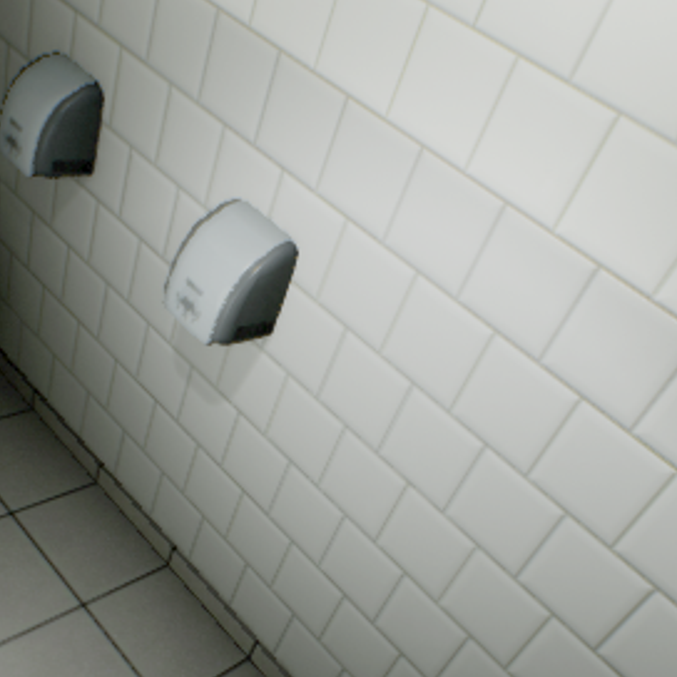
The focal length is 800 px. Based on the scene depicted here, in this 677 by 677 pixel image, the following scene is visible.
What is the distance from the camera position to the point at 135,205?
106 inches

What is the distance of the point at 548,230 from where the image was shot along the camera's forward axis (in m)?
1.77

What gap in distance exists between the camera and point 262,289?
2216 millimetres

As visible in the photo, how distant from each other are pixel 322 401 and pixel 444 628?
73 cm

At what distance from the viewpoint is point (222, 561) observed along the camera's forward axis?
277cm

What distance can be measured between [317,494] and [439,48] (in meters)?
1.22

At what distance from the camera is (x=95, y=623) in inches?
104

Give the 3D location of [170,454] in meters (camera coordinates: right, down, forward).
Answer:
(-0.62, 0.43, 2.85)

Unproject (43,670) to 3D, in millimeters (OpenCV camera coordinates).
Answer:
(-980, 1099, 2434)

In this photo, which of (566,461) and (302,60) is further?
(302,60)

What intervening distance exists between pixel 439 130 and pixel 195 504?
1568 mm

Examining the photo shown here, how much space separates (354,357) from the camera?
2.18 m

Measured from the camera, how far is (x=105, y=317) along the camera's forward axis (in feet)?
9.66

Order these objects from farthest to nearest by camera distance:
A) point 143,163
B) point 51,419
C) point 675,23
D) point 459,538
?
point 51,419, point 143,163, point 459,538, point 675,23

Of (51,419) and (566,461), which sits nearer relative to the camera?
(566,461)

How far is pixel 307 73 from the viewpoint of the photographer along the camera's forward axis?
2129mm

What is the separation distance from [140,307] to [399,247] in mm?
1131

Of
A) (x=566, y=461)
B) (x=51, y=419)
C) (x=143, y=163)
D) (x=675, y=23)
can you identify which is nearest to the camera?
(x=675, y=23)

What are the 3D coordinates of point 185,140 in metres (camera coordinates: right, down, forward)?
(-0.46, -0.56, 2.47)

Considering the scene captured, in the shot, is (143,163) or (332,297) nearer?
(332,297)

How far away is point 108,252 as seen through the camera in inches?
112

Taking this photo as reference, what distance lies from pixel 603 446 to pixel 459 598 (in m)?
0.62

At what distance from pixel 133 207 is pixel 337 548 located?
130 centimetres
